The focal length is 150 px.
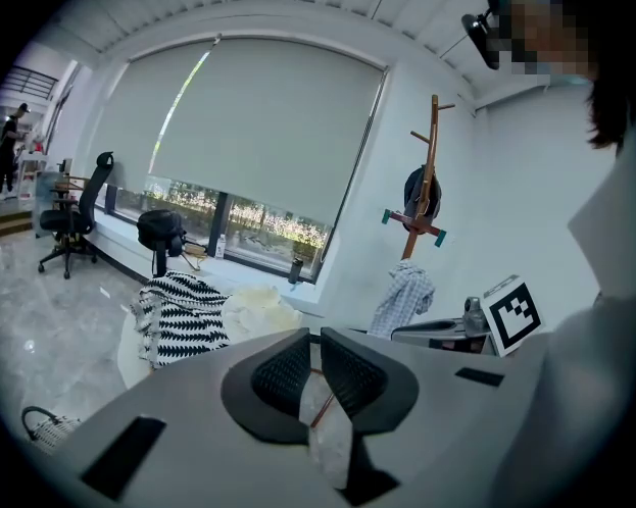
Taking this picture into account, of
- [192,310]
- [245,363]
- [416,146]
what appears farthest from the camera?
[416,146]

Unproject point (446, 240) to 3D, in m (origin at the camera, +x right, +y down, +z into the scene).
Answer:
(1.054, -0.112, 1.059)

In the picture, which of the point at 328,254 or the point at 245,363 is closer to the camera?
the point at 245,363

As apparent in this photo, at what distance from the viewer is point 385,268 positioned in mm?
1067

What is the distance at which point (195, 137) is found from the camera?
2.770 ft

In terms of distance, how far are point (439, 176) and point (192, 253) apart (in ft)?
6.668

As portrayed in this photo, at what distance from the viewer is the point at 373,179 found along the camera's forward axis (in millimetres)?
909

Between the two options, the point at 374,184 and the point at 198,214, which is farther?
the point at 198,214

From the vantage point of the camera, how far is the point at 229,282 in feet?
2.836

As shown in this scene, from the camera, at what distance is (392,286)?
0.541 metres

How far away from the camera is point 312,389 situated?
76.0cm

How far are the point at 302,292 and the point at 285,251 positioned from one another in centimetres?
39.1

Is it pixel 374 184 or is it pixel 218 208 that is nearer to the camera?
pixel 374 184

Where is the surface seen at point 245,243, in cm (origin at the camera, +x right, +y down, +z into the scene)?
(-62.7, -9.3, 125.9)

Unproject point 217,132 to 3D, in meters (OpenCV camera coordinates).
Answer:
(-0.761, -0.941, 0.868)

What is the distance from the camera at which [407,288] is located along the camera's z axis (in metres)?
0.515

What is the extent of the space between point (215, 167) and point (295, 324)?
121.7 cm

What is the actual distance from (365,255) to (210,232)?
3.937 feet

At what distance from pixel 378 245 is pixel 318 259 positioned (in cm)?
53.5

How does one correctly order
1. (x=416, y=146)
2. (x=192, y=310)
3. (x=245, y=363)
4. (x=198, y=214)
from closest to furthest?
1. (x=245, y=363)
2. (x=192, y=310)
3. (x=416, y=146)
4. (x=198, y=214)

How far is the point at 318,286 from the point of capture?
3.937 feet

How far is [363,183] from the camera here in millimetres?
908

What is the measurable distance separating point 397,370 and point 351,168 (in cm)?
124.9
